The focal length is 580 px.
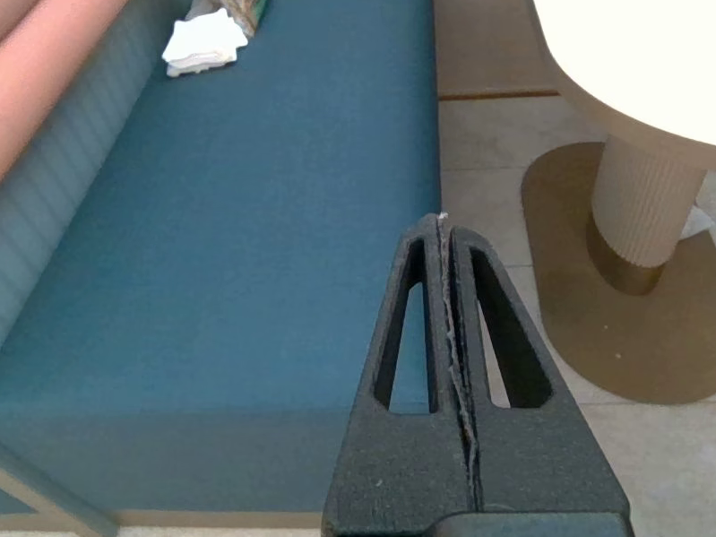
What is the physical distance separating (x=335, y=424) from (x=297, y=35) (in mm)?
744

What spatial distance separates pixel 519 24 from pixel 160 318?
1.265 meters

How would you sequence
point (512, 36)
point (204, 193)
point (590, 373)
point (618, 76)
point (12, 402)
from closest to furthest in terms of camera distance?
point (618, 76) → point (12, 402) → point (204, 193) → point (590, 373) → point (512, 36)

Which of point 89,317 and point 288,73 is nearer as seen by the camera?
point 89,317

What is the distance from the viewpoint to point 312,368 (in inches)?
22.79

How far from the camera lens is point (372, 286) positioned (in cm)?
64.3

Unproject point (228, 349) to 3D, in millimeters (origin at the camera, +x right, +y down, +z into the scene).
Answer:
(-131, 82, 605)

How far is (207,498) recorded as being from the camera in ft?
2.519

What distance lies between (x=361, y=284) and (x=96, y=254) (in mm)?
333

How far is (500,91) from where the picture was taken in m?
1.662

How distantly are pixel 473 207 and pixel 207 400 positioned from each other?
96.7cm

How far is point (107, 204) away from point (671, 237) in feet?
3.135

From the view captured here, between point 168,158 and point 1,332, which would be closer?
point 1,332

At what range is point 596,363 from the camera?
1089 millimetres

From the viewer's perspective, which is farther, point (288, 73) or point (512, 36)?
point (512, 36)

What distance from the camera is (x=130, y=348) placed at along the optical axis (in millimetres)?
621

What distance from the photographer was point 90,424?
23.05 inches

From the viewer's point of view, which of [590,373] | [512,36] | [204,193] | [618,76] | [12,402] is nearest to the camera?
[618,76]

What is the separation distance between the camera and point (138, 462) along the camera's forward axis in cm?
66.7

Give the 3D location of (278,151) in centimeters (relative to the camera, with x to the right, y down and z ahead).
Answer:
(-11.0, -16.4, 82.5)

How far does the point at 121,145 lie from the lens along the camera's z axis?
0.884m

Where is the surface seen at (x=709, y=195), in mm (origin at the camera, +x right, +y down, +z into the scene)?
(835, -173, 1351)

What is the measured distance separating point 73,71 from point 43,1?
8.3 cm
